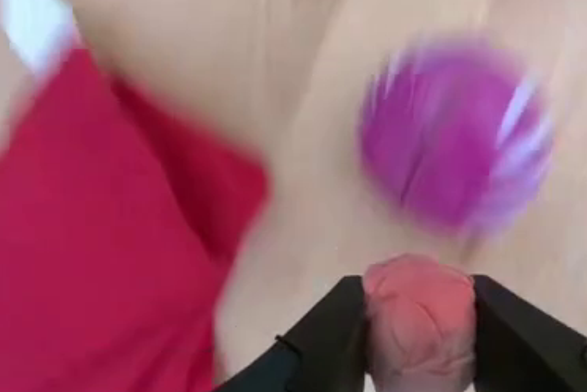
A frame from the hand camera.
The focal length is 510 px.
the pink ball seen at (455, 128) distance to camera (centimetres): 12.5
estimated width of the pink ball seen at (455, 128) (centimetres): 5.1
